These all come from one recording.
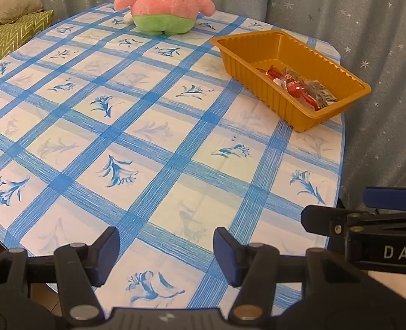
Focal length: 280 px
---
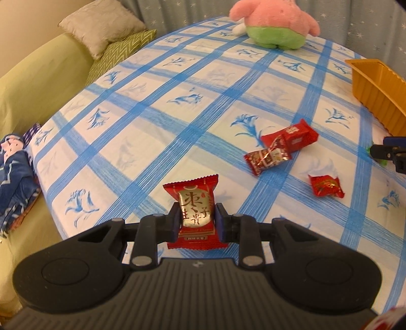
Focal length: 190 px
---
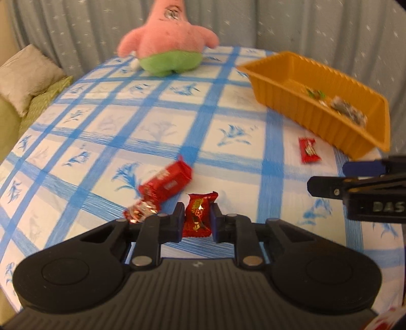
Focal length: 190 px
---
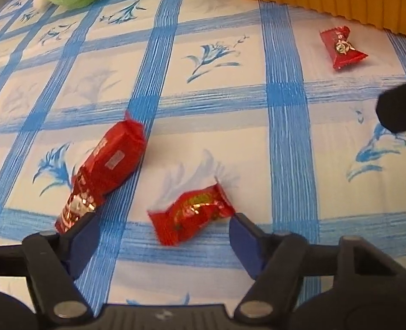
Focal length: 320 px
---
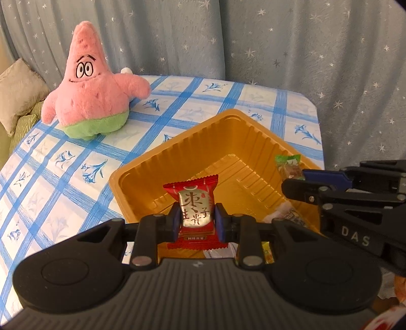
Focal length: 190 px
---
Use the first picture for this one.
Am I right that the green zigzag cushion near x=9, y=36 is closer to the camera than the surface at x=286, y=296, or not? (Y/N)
N
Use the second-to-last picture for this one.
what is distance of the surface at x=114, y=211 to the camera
roughly 0.201 m
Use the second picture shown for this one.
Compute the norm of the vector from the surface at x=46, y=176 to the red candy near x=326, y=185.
roughly 0.399 m
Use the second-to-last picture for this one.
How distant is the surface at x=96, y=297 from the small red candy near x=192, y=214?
roughly 0.077 m
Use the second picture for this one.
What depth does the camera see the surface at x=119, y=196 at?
roughly 0.209 m
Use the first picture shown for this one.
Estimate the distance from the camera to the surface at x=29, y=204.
roughly 0.310 m
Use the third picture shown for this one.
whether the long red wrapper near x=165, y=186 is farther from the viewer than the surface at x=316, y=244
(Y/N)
Y
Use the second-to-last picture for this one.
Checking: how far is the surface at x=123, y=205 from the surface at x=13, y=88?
roughly 0.247 m
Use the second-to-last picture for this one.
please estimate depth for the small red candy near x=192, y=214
roughly 0.169 m
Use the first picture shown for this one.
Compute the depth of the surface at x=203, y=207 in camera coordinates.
roughly 0.337 m
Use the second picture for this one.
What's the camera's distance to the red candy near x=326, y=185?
roughly 0.163 m
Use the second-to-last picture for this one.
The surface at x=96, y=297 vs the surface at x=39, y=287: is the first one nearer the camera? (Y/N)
N
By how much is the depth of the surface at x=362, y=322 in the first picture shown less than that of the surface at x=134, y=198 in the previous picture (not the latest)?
0.152 m
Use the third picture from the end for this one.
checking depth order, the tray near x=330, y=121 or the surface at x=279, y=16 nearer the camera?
the tray near x=330, y=121
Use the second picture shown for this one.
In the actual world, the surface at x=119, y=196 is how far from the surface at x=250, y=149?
roughly 0.168 m
